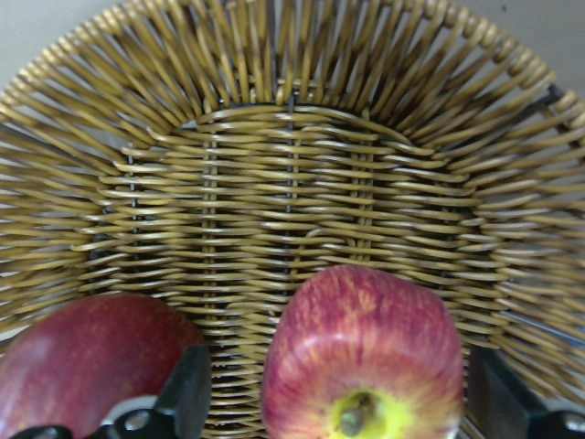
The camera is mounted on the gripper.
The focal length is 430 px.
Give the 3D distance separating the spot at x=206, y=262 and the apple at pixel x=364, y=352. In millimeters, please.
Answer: About 96 millimeters.
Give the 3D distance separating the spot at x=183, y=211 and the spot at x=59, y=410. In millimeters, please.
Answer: About 90 millimeters.
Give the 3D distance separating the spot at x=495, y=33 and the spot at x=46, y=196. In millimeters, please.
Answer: About 191 millimeters.
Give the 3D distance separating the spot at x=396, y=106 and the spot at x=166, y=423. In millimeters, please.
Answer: About 143 millimeters.
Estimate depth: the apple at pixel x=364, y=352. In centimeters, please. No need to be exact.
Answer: Around 13 centimeters.
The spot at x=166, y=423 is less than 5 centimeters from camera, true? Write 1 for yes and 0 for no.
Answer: 0
